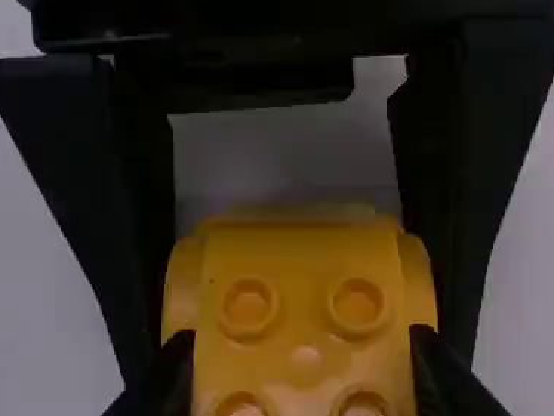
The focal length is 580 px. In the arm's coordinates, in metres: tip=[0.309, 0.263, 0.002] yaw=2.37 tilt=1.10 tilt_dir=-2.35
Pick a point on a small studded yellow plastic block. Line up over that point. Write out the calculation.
Small studded yellow plastic block: pixel (301, 301)
Where the gripper would land: (309, 361)
Gap right in the image ≈ -0.001 m
Gap up in the image ≈ 0.006 m
Image right, in the arm's axes = (cos(yaw), sin(yaw)) = (cos(2.37), sin(2.37)) = (-0.717, 0.697)
Image up, in the arm's axes = (-sin(yaw), cos(yaw)) = (-0.697, -0.717)
Move = gap right × image right + gap up × image up = -0.001 × (-0.717, 0.697) + 0.006 × (-0.697, -0.717) = (-0.003, -0.005) m
New position = tip + move = (0.309, 0.263) + (-0.003, -0.005) = (0.306, 0.258) m
Length of the move = √((-0.003)² + (-0.005)²) = 0.006 m
Lined up before the move (within 0.02 m)? 0.006 < 0.02, so yes
